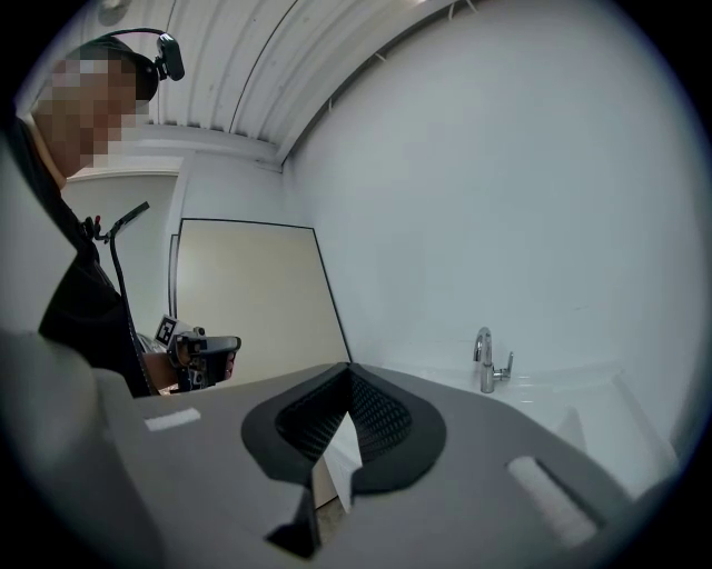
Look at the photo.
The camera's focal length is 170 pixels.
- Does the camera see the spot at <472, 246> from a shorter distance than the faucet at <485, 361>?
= nope
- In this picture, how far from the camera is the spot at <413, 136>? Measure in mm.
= 652
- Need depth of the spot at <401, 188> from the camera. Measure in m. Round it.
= 0.74
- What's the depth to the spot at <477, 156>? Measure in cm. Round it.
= 47
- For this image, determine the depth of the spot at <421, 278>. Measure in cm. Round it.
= 71
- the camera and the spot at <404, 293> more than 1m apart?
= nope
